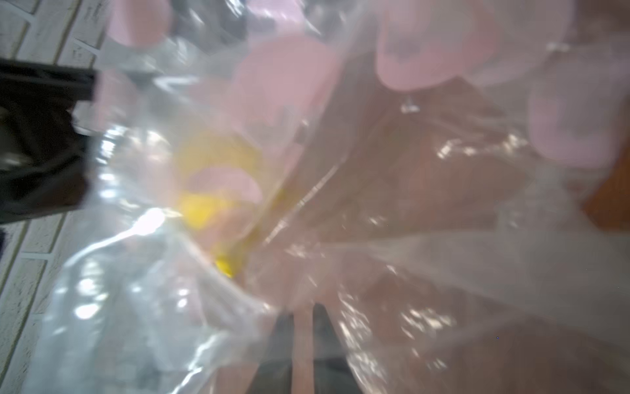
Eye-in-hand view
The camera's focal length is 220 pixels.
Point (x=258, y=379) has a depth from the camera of 6 cm.
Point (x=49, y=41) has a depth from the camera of 43 cm.
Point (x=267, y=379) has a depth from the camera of 6 cm.
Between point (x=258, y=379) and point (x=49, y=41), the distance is 69 cm.
